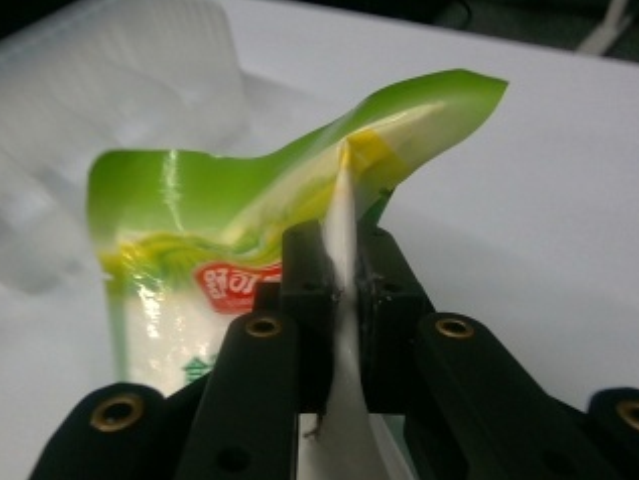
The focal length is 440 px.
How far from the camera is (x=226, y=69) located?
0.331 metres

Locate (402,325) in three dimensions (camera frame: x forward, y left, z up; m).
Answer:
(0.076, -0.014, -0.015)

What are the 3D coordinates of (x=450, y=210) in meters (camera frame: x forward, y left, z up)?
(0.276, -0.080, 0.018)

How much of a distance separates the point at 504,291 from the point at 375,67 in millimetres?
239

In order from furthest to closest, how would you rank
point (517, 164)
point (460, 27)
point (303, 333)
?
point (460, 27) → point (517, 164) → point (303, 333)

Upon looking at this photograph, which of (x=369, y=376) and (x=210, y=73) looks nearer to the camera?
(x=369, y=376)

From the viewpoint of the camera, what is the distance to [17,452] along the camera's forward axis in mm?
213

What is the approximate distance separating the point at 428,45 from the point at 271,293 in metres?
0.379

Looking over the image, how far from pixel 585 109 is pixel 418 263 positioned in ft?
0.580

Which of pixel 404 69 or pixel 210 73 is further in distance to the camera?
pixel 404 69

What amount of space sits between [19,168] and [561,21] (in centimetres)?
179.7

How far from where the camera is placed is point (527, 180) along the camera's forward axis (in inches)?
11.15

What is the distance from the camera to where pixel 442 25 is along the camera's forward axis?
1.693 meters

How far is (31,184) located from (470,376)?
0.396 m

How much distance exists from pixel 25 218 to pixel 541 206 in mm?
367

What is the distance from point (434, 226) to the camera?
0.887 feet

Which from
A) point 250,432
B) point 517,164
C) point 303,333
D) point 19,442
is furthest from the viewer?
point 517,164

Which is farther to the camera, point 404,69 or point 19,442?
point 404,69

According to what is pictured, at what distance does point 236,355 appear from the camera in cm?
6.4

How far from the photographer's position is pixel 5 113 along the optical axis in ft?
1.079

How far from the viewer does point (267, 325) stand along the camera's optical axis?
0.238 feet

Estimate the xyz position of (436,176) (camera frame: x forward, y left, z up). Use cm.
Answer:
(29.7, -7.7, 4.2)

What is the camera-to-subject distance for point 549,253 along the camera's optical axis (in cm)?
24.9
